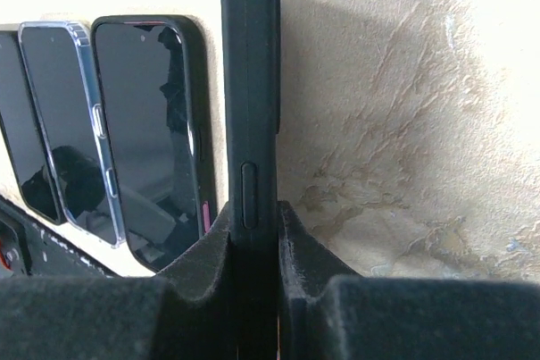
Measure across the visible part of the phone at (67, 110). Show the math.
True span ≈ 14.5 cm
Edges: (50, 22), (91, 233)
Span in the image = √((91 − 50)² + (233 − 22)²) = 215 px
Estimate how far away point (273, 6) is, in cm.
8.4
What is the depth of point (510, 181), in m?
0.12
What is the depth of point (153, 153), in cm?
20.5
